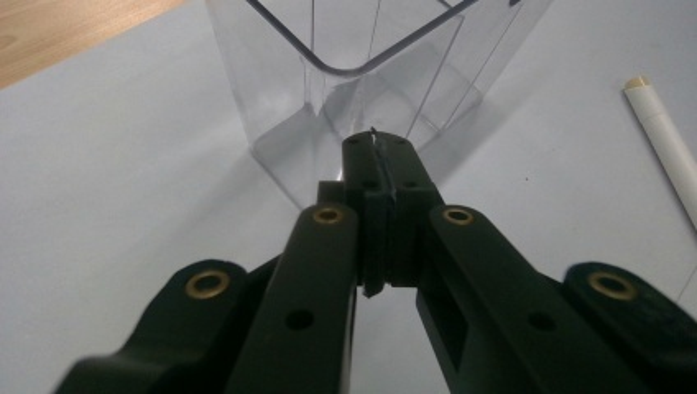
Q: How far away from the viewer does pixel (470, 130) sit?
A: 0.195 m
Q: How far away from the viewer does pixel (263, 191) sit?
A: 0.170 m
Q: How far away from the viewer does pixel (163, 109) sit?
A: 0.183 m
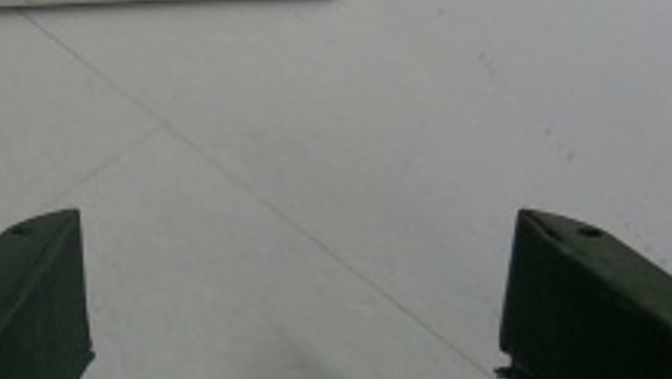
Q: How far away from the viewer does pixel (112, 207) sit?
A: 0.153 m
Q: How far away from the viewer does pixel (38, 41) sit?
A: 0.183 m
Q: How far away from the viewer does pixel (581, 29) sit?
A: 0.228 m
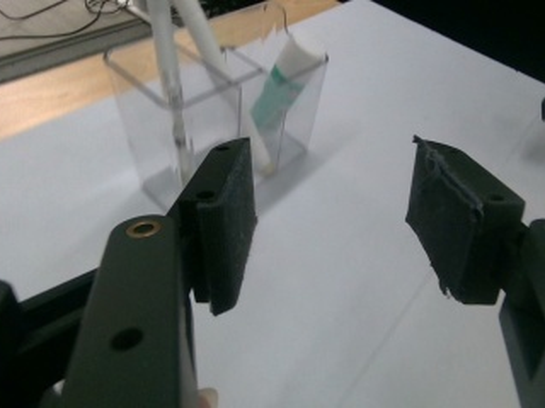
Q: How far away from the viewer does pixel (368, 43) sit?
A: 0.452 m
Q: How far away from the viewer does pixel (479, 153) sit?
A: 0.333 m
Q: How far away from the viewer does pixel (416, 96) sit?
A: 0.386 m
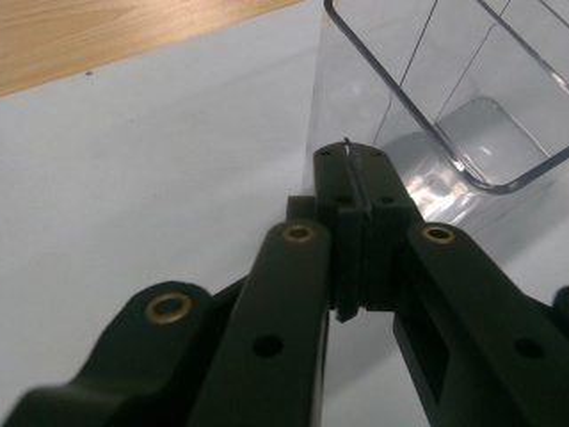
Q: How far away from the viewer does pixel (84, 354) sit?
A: 0.150 m
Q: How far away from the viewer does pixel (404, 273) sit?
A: 0.080 m
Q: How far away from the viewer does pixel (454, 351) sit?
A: 0.059 m
